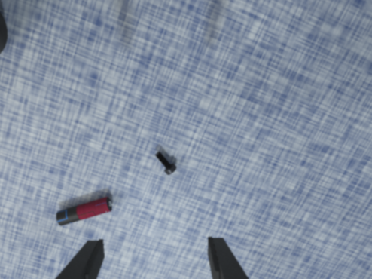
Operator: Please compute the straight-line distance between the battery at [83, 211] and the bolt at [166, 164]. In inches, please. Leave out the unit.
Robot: 3.4
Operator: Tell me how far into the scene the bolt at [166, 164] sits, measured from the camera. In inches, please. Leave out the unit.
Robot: 11.0
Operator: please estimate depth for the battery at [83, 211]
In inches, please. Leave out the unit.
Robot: 11.2
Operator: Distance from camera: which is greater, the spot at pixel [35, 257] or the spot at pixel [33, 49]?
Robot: spot at pixel [35, 257]
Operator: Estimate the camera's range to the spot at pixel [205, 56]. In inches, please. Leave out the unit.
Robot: 10.4
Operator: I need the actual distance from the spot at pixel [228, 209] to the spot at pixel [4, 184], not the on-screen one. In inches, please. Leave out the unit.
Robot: 8.4
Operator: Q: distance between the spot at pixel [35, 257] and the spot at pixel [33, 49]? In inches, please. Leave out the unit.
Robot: 8.0
